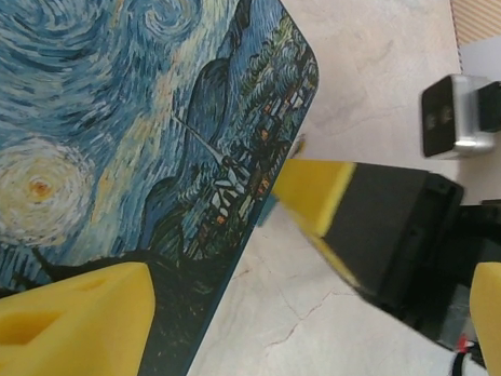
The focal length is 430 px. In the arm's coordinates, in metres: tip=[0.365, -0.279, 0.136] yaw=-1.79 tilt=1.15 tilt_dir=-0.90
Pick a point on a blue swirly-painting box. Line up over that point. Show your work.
Blue swirly-painting box: pixel (143, 70)
Spot straight below the gripper: (188, 283)
Gap right in the image: about -0.024 m
Gap up in the image: about 0.054 m
Image right, in the arm's axes = (cos(yaw), sin(yaw)) = (cos(-1.79), sin(-1.79)) = (-0.217, -0.976)
Image up, in the arm's axes = (-sin(yaw), cos(yaw)) = (0.976, -0.217)
Move = gap right * image right + gap up * image up = -0.024 * (-0.217, -0.976) + 0.054 * (0.976, -0.217) = (0.058, 0.012) m
Goal = tip + move = (0.365, -0.279) + (0.058, 0.012) = (0.423, -0.267) m
Length of the move = sqrt(0.058^2 + 0.012^2) = 0.059 m
Lined up before moving (within 0.02 m)? 0.059 >= 0.02, so no
